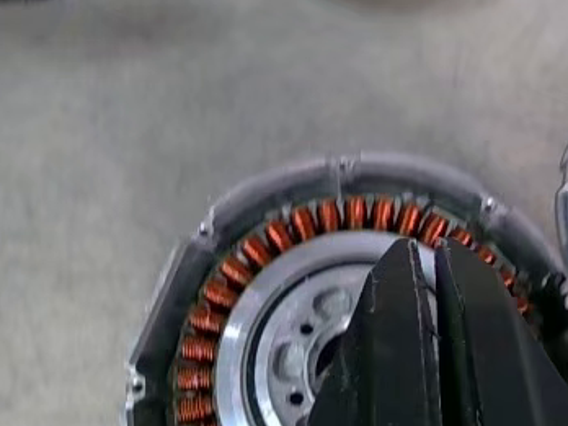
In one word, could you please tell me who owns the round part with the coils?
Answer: Unknown
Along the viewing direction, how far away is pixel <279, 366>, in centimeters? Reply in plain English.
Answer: Pixel <279, 366> appears at a camera distance of 12.3cm.
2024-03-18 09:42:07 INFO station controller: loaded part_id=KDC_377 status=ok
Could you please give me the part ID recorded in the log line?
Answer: It is KDC_377.
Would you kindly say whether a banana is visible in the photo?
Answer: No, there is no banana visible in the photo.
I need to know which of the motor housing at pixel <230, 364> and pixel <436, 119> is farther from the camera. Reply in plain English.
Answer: Between pixel <436, 119> and the motor housing at pixel <230, 364>, the one that lies farther from the camera is pixel <436, 119>.
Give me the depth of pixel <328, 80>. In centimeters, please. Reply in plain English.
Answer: By my estimate, pixel <328, 80> is 17.8cm from the camera.
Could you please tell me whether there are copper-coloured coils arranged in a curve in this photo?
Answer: Yes, there are.
